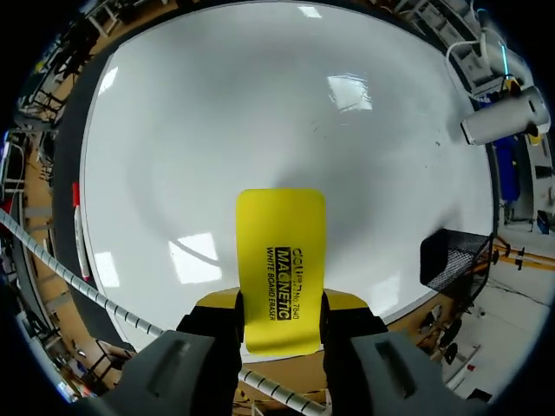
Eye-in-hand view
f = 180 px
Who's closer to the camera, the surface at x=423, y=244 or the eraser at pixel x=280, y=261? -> Looking at the surface at x=423, y=244 and the eraser at pixel x=280, y=261, what sits nearer the lens is the eraser at pixel x=280, y=261.
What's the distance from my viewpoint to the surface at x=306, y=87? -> Looking through the camera, the surface at x=306, y=87 is about 175 millimeters away.
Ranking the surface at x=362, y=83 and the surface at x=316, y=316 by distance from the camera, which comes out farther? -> As for the surface at x=362, y=83 and the surface at x=316, y=316, the farther away is the surface at x=362, y=83.
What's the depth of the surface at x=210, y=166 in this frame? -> From the viewpoint of this photo, the surface at x=210, y=166 is 167 millimeters away.
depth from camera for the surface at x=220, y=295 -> Seen from the camera, the surface at x=220, y=295 lies at a depth of 85 millimeters.
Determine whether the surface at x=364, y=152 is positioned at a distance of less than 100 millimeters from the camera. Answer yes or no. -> No
